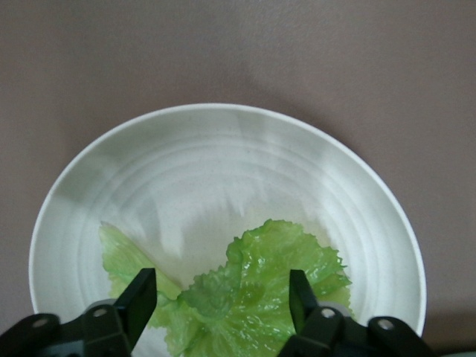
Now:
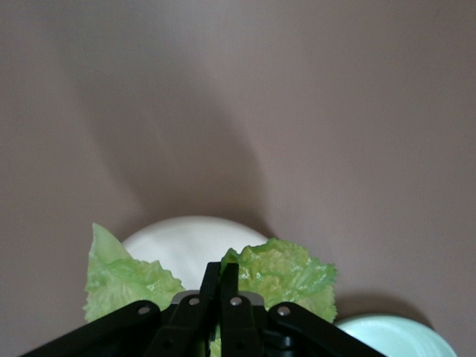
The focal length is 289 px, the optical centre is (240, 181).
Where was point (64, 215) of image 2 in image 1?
[16, 79]
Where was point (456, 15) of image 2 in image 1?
out of view
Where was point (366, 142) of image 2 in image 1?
out of view
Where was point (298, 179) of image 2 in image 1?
[443, 79]
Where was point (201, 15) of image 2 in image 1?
out of view
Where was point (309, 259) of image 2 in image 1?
moved
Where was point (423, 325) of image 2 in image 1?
out of view
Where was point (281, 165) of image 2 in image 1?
[418, 46]
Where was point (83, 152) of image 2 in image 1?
out of view
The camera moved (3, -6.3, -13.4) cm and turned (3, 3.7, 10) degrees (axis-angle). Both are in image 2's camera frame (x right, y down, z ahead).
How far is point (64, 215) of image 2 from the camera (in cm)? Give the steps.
Same point in image 1: (16, 79)
Lens distortion: small
With the camera's turn undone = (16, 79) rotated by (-3, -3.7, -10) degrees = (-26, 134)
Disparity in x = -26 - 64 = -90 px
Pixels from centre = -26 - 240 = -266 px
Depth = (focal length * move right - pixels from centre * move ahead) / disparity = (289 * 3 - (-266) * (-13.4)) / (-90) = (867 - 3564.4) / (-90) = -2697.4 / (-90) = 30.0 cm
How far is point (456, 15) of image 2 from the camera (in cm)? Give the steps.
Same point in image 1: out of view, so can't triangulate
Depth ≈ 27.6 cm
